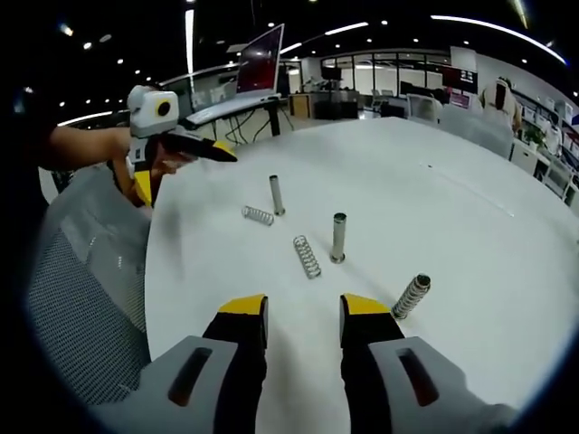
Q1. I'm trying to figure out if the spot at (261,160) or the spot at (318,299) is closer to the camera. Which?
1) the spot at (261,160)
2) the spot at (318,299)
A1. 2

Q2. The spot at (419,213) is how far from the camera?
1) 9.8 inches
2) 4.6 inches
A2. 1

Q3. Let me know the depth of the spot at (275,92).
1) 10.4 inches
2) 32.9 inches
3) 18.5 inches
4) 58.6 inches
A3. 3

Q4. How far apart, point to point, are the spot at (456,198) and the spot at (292,73)?
1) 144.9 inches
2) 248.2 inches
A4. 2

